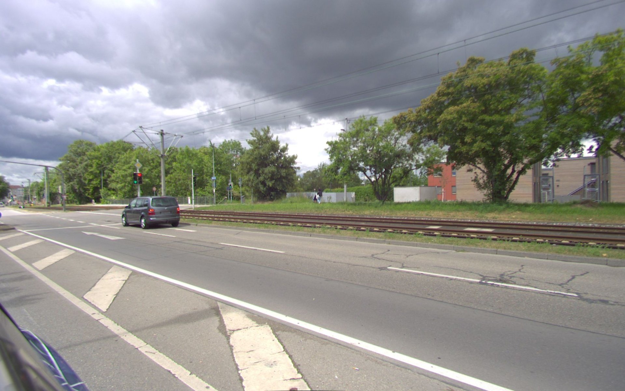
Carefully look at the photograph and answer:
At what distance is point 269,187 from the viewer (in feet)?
132

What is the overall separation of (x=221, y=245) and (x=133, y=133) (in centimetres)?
2331

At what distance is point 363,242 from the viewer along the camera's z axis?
406 inches

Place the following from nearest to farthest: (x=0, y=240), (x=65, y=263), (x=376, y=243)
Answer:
(x=65, y=263) → (x=376, y=243) → (x=0, y=240)

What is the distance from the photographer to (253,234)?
1332 cm

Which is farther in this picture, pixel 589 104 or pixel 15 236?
pixel 15 236

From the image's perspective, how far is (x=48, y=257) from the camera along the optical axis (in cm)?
870

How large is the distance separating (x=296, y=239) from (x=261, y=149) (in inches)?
1266

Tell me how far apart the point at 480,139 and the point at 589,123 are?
4724 mm

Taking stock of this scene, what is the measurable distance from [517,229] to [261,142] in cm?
3312

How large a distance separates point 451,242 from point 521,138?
34.7 feet

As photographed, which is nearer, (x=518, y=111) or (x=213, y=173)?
(x=518, y=111)

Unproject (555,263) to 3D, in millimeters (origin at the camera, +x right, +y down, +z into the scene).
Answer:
(5088, 1384, 6673)

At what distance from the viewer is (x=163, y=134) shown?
2996 cm

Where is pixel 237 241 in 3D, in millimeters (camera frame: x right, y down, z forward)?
(-2392, 1580, 11112)

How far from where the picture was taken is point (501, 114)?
16979 millimetres

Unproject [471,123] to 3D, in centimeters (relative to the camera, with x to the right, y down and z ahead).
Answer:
(837, -353, 1663)

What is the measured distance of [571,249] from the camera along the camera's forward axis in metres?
7.57

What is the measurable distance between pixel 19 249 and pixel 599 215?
22115 mm

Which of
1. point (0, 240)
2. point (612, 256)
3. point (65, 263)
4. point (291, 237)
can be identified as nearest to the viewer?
point (612, 256)

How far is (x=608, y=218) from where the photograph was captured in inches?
527

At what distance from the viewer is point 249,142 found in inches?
1627

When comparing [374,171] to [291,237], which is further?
[374,171]
